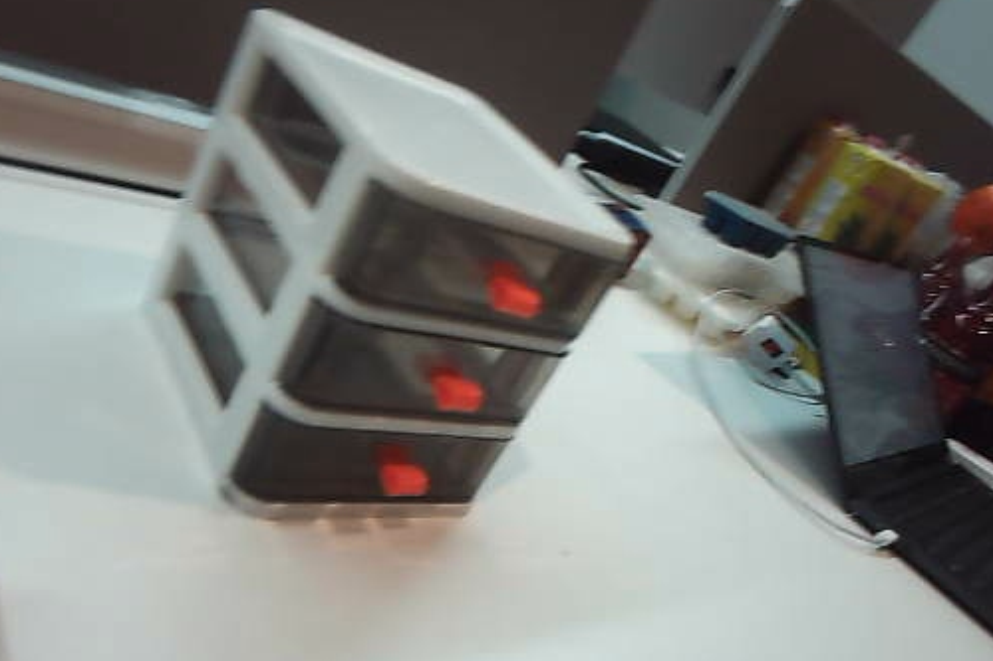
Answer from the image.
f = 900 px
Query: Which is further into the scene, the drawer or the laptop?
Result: the laptop
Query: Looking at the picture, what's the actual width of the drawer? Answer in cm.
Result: 4.0 centimeters
